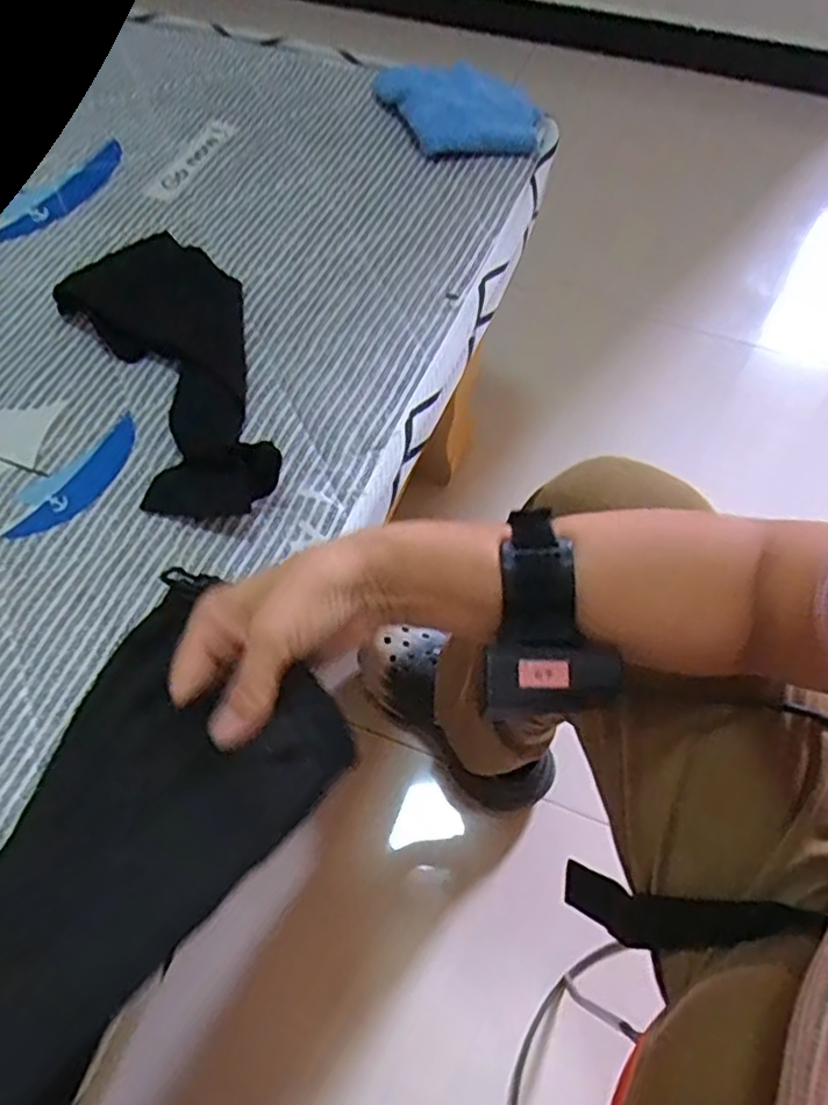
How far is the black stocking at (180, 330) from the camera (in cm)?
53.1
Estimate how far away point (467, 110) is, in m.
0.671
